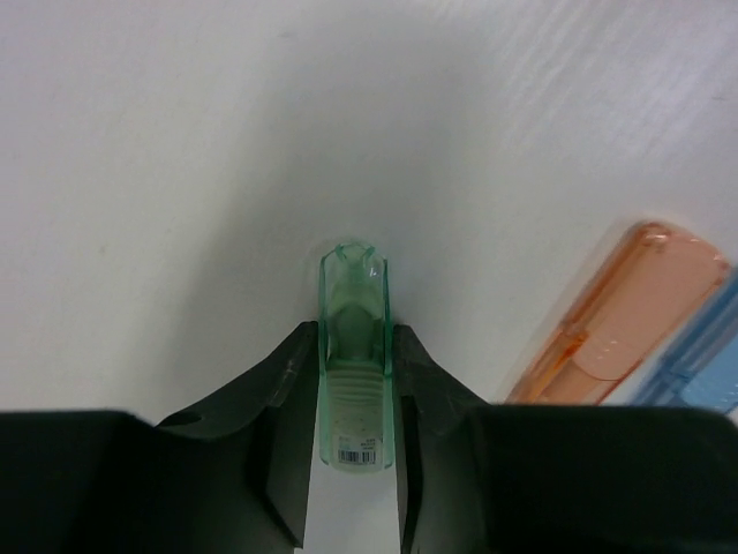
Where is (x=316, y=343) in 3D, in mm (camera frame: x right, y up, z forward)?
(-16, -17, 131)

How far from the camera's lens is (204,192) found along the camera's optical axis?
133 millimetres

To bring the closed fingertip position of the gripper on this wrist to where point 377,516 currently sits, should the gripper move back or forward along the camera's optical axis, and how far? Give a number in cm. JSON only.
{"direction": "forward", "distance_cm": 4.3}

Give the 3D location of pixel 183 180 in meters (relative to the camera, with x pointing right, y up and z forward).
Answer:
(-0.055, 0.030, 0.132)

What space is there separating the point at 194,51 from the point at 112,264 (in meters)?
0.073

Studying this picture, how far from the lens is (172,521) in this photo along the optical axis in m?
0.047

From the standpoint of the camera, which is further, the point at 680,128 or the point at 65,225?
the point at 65,225

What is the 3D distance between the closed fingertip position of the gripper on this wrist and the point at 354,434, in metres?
0.034

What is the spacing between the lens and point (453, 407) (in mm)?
79

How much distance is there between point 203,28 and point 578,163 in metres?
0.105

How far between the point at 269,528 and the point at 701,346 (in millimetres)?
138

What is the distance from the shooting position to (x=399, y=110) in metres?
0.120

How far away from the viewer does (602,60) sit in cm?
11.1

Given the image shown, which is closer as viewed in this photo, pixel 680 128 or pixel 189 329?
pixel 680 128

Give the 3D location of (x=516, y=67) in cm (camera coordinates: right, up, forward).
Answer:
(3.6, 5.5, 11.3)

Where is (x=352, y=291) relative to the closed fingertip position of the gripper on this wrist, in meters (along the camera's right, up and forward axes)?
(0.000, 0.014, -0.009)

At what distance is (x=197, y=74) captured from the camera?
11.9cm

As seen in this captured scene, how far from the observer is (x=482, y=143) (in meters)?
0.122

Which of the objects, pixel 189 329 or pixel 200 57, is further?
pixel 189 329

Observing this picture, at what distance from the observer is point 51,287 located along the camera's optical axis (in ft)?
0.497

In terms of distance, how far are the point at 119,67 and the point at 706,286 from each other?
172 millimetres

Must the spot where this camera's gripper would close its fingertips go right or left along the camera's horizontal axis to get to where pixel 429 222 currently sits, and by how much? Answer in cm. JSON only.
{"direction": "right", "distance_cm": 2.3}

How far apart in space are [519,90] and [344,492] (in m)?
0.163

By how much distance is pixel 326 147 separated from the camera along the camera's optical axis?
4.92 inches
